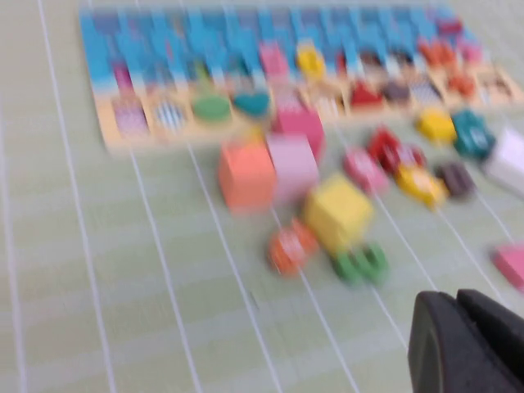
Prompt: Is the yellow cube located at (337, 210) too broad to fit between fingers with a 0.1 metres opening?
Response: No

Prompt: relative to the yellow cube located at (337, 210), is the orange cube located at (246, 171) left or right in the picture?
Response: Left

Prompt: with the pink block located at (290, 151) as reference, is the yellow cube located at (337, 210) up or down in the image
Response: Down

